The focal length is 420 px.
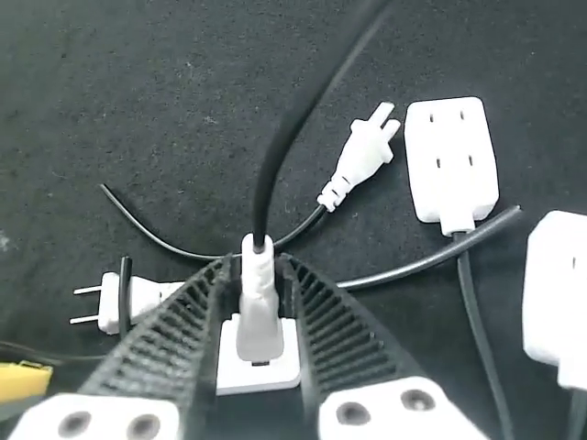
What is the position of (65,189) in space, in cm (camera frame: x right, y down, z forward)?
(-11.5, -1.2, 21.7)

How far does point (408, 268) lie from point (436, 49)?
12.1 cm

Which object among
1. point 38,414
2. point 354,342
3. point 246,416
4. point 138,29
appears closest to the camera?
point 38,414

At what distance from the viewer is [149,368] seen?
0.087 metres

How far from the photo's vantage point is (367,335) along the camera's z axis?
0.095m

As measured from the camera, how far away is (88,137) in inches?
9.10

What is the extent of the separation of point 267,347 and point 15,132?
0.213 meters

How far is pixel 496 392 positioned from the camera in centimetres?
13.7

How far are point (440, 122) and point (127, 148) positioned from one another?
156mm

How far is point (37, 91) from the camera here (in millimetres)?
259

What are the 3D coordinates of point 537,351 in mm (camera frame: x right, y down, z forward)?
(80, 45, 135)

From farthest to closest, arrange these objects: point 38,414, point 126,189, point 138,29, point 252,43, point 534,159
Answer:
point 138,29 > point 252,43 > point 126,189 > point 534,159 > point 38,414

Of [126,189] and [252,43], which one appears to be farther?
[252,43]

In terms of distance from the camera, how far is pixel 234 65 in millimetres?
235

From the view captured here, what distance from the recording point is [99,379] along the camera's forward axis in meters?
0.083

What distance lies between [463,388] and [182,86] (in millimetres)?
200

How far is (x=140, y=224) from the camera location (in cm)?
19.4

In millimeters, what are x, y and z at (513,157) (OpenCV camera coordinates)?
(95, -24, 177)

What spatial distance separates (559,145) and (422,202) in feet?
0.214

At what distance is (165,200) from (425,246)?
12.0 cm

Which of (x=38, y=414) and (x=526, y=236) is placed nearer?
(x=38, y=414)

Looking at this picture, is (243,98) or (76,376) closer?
(76,376)

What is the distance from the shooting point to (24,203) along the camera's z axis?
218 millimetres
